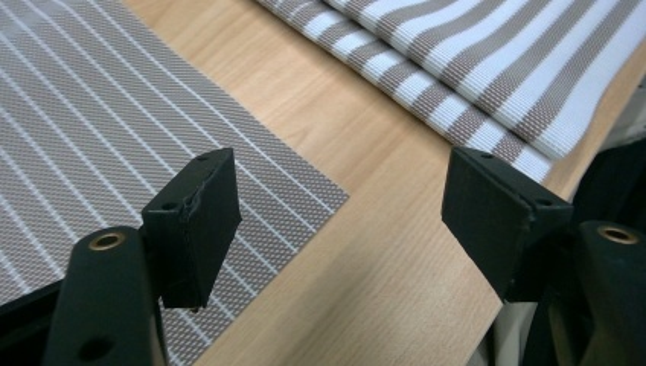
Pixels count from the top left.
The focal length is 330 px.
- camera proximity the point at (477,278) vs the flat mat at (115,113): The point at (477,278)
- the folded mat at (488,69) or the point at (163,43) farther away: The point at (163,43)
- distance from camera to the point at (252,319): 145 mm
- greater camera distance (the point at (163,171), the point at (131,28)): The point at (131,28)
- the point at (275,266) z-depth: 155 mm
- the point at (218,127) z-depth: 185 mm
